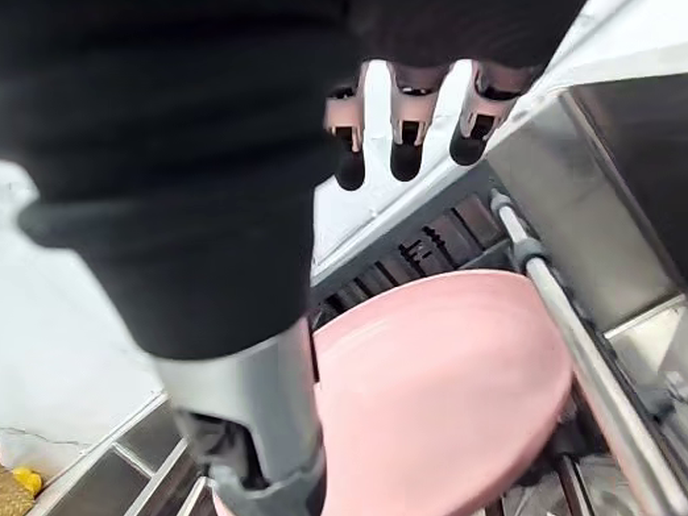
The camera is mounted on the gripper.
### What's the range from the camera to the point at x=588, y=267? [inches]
About 13 inches.

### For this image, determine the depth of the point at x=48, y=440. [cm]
About 68 centimetres.

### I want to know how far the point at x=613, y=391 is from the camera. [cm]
About 12 centimetres.

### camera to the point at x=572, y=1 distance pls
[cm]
About 6 centimetres.

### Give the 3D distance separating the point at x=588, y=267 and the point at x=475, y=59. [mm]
About 305 millimetres.

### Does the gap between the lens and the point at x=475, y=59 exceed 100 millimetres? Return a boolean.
False

